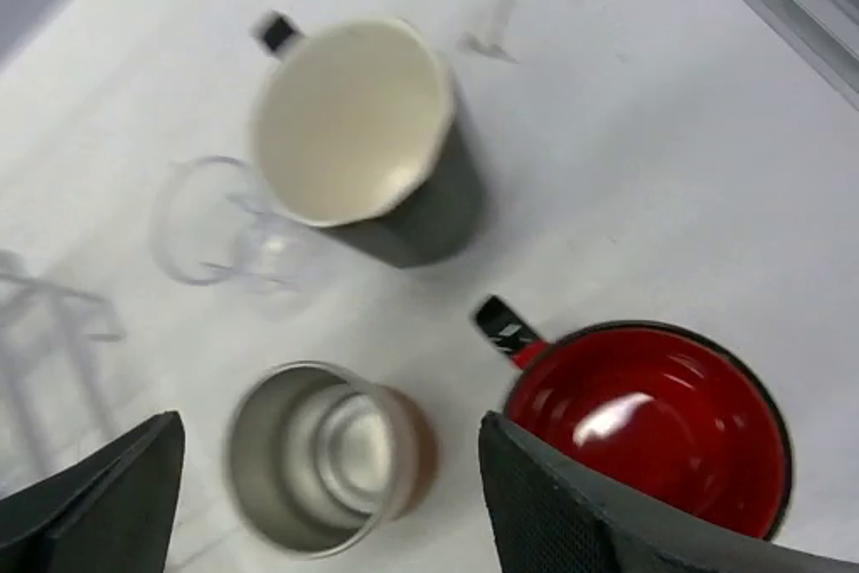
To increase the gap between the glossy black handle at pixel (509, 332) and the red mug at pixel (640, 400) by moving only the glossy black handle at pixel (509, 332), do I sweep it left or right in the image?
Left
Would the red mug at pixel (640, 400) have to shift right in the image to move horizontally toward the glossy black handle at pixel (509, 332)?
No
